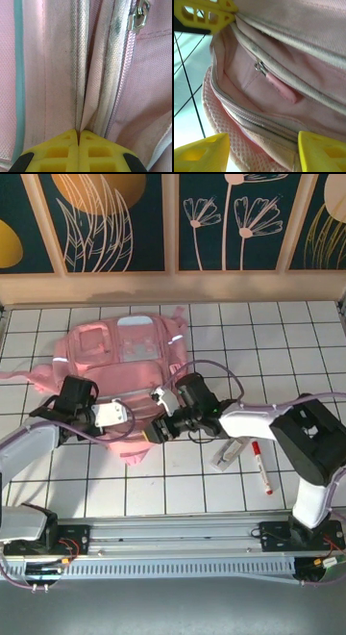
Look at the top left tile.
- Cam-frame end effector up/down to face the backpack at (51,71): up
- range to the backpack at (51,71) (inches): 3.7
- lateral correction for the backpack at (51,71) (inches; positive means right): -0.7
